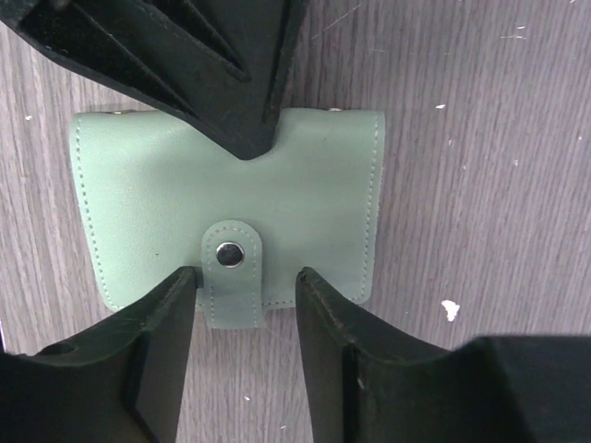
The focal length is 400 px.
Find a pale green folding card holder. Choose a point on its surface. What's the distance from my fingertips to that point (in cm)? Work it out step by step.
Where the fingertips would meet: at (242, 275), depth ≈ 14.9 cm
Pale green folding card holder: at (175, 198), depth ≈ 13.7 cm
Forward = object depth − fingertip depth = 13.7 − 14.9 = -1.2 cm
Right of the fingertips ≈ -2.3 cm
Down from the fingertips ≈ -2.7 cm
Total distance = √(forward² + right² + down²) = √((-1.2)² + (-2.3)² + (-2.7)²) = 3.7 cm
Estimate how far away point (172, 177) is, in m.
0.135
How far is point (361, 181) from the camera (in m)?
0.134
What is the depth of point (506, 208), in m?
0.152
